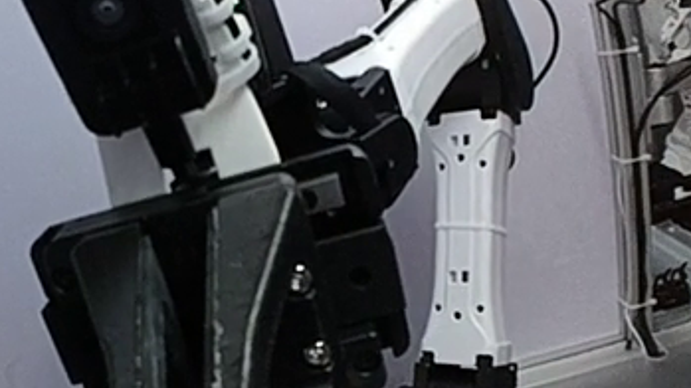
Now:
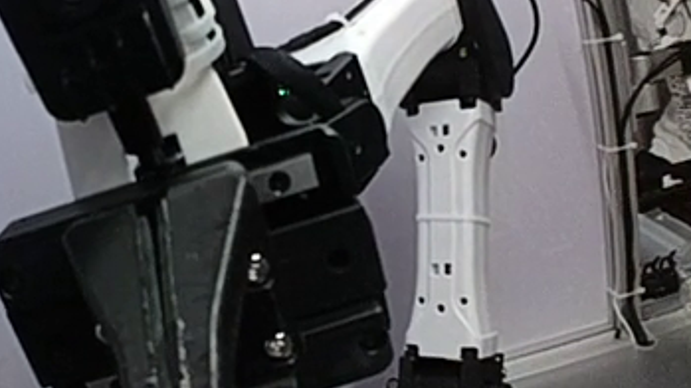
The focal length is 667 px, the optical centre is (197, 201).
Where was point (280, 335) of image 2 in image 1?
[319, 343]
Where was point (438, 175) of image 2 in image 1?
[458, 184]
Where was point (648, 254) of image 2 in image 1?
[660, 265]
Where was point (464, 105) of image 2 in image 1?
[485, 116]
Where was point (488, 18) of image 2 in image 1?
[510, 33]
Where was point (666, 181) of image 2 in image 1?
[678, 193]
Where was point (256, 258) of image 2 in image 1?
[300, 269]
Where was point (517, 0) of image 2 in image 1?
[538, 15]
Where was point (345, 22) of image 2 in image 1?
[374, 37]
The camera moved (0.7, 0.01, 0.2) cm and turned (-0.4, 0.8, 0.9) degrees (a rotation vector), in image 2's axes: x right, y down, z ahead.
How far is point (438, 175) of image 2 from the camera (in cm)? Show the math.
Same point in image 1: (458, 184)
Lens distortion: too large to triangulate
Depth ≈ 47.3 cm
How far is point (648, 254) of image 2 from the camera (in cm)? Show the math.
Same point in image 1: (660, 265)
Lens distortion: too large to triangulate
Depth ≈ 78.5 cm
